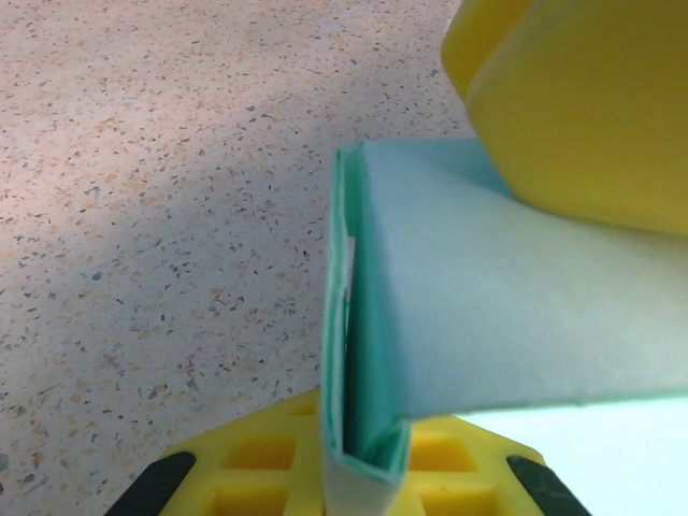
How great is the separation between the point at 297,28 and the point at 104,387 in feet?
0.747

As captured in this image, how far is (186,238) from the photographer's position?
165 mm

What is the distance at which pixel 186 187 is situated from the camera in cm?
18.0

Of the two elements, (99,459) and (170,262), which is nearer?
(99,459)

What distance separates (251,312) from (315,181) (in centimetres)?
6.9

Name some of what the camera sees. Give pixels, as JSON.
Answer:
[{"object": "paper box", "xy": [506, 313]}]

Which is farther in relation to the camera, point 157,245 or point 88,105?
point 88,105

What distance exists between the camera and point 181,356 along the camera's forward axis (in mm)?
139

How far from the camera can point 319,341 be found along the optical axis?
0.477ft

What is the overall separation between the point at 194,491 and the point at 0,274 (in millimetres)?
143

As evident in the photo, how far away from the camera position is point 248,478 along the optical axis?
0.192 feet

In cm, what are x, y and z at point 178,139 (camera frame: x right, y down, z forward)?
(-7.8, -5.6, 19.6)

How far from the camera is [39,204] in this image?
0.169 m

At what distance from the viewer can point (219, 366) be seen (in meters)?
0.138

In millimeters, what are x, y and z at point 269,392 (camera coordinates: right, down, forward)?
(-24, 44, 135)

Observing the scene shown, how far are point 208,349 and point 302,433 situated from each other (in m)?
0.081

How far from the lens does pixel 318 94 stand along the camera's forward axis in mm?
223

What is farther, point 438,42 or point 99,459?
point 438,42
